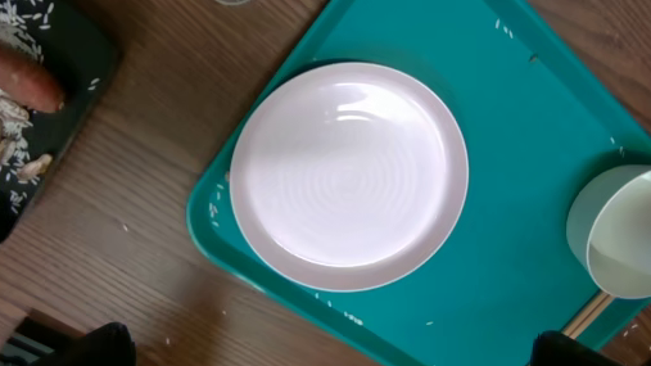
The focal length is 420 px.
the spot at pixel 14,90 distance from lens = 10.6 inches
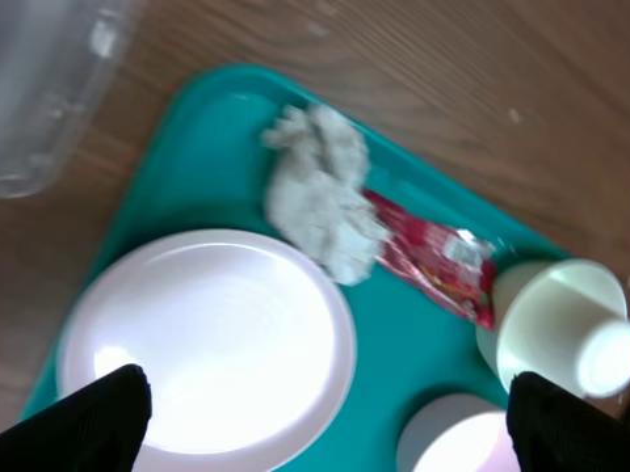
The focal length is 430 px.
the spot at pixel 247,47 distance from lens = 10.5 inches
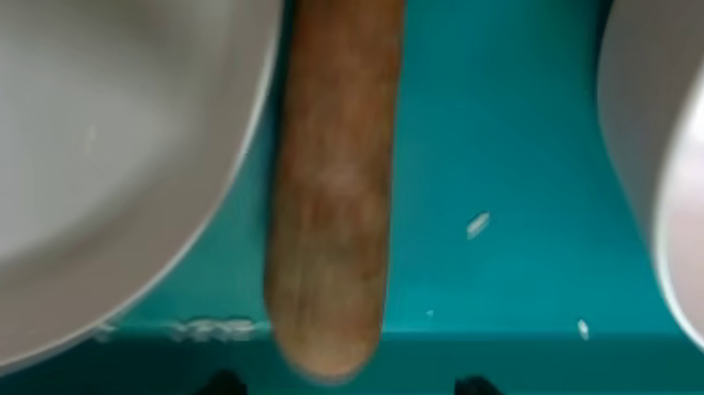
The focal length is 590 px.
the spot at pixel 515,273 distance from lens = 6.2 inches
